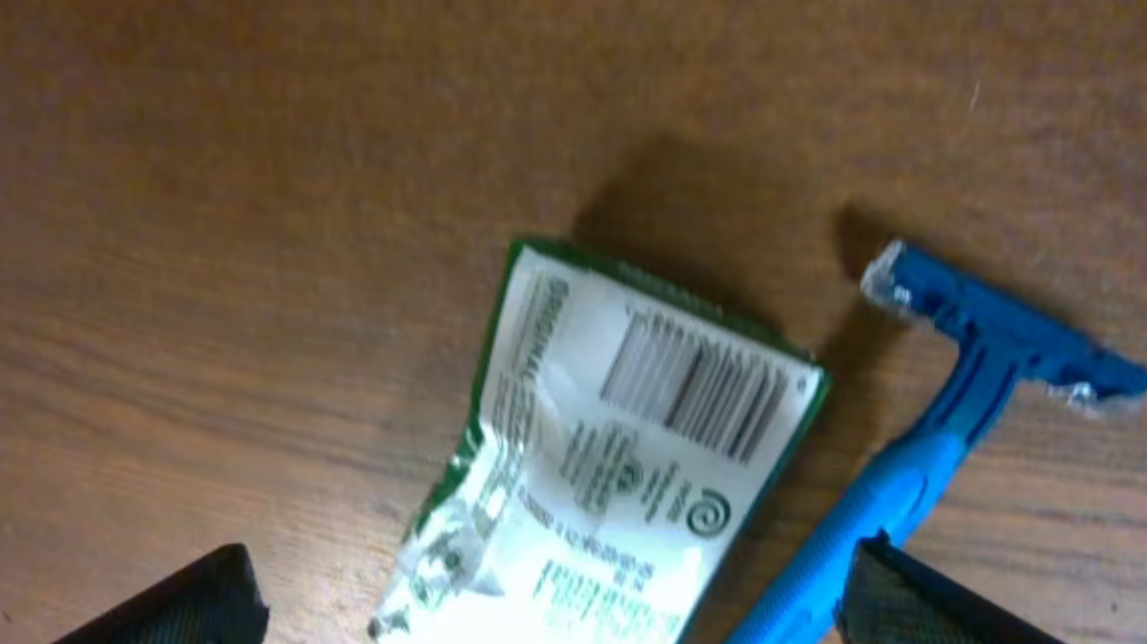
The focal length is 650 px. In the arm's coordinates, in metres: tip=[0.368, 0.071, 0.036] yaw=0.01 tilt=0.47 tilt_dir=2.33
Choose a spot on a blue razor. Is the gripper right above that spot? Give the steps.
Blue razor: at (1021, 346)
Where the gripper would land: (573, 545)
Offset right in the image ≈ 0.066 m
Offset up in the image ≈ 0.033 m
Image right, in the arm's axes = (cos(yaw), sin(yaw)) = (cos(0.01), sin(0.01)) = (1.000, 0.010)
Image up, in the arm's axes = (-sin(yaw), cos(yaw)) = (-0.010, 1.000)
Move = offset right · image right + offset up · image up = 0.066 · (1.000, 0.010) + 0.033 · (-0.010, 1.000) = (0.066, 0.034) m
Target = tip + move = (0.368, 0.071) + (0.066, 0.034) = (0.434, 0.105) m
Distance to move = √(0.066² + 0.034²) = 0.074 m
Lined up (within 0.02 m)? 0.074 ≥ 0.02, so no
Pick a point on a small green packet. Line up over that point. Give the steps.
Small green packet: at (646, 402)
Where the gripper would land: (573, 545)
Offset right in the image ≈ 0.011 m
Offset up in the image ≈ 0.024 m
Image right, in the arm's axes = (cos(yaw), sin(yaw)) = (cos(0.01), sin(0.01)) = (1.000, 0.010)
Image up, in the arm's axes = (-sin(yaw), cos(yaw)) = (-0.010, 1.000)
Move = offset right · image right + offset up · image up = 0.011 · (1.000, 0.010) + 0.024 · (-0.010, 1.000) = (0.011, 0.024) m
Target = tip + move = (0.368, 0.071) + (0.011, 0.024) = (0.379, 0.095) m
Distance to move = √(0.011² + 0.024²) = 0.026 m
Already lined up (within 0.02 m)? 0.026 ≥ 0.02, so no
